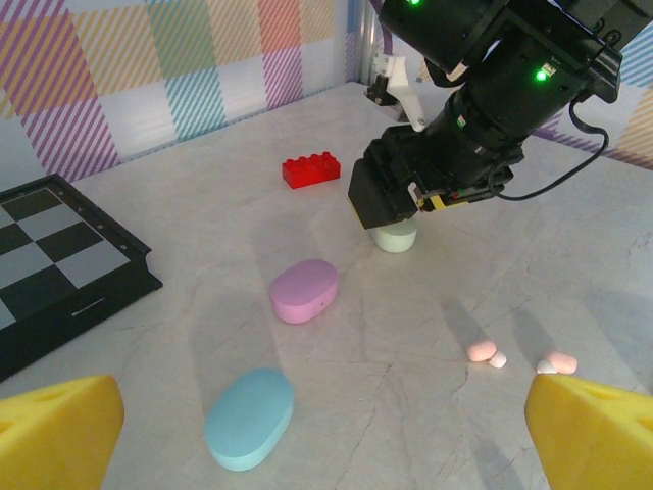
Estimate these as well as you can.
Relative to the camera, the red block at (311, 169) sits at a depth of 467 millimetres.
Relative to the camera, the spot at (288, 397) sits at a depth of 241 millimetres.
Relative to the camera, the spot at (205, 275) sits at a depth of 356 millimetres.
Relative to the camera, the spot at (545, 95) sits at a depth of 224 millimetres.
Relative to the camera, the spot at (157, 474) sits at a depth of 228 millimetres.
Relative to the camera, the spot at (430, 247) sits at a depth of 389 millimetres.
